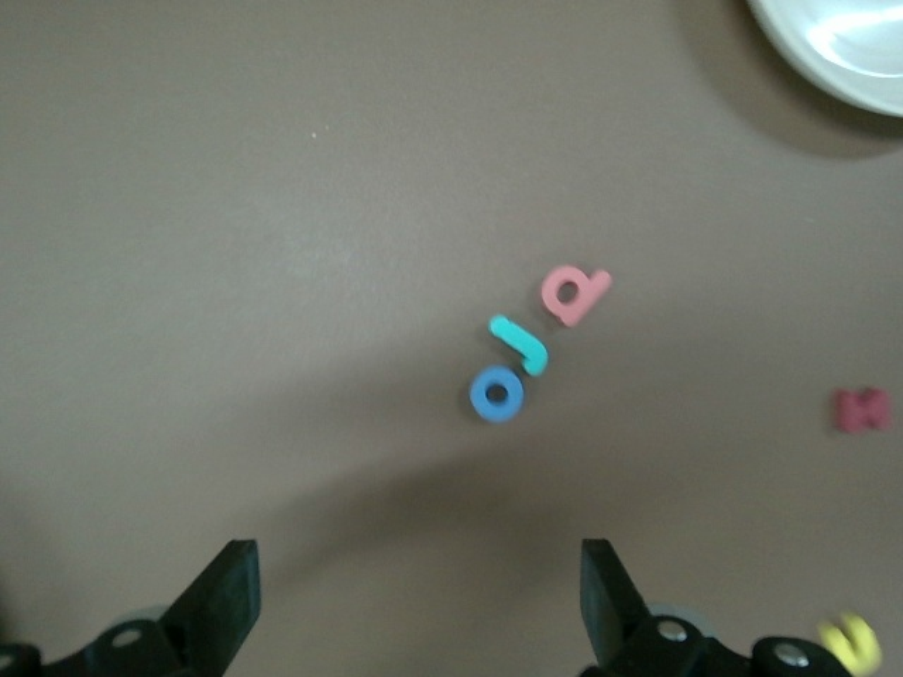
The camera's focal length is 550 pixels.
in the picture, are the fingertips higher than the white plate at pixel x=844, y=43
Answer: no
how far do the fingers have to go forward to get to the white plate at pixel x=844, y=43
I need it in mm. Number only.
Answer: 130
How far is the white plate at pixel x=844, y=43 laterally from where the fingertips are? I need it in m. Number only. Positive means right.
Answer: 0.207
